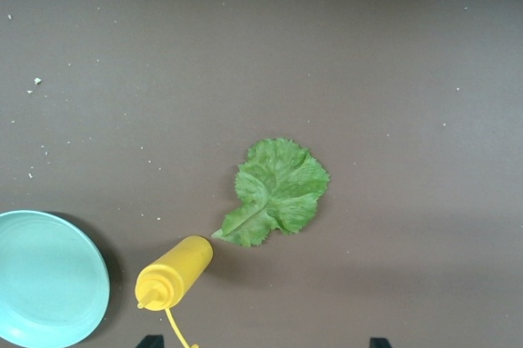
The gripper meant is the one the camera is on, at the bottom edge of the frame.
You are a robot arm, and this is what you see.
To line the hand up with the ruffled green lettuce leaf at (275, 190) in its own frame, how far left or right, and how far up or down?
left: 1.0 centimeters, up: 6.0 centimeters
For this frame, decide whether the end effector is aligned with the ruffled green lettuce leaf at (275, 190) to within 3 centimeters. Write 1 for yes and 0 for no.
0
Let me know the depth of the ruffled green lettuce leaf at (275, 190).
approximately 46.1 centimeters
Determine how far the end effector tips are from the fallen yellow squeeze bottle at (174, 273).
approximately 21.5 centimeters
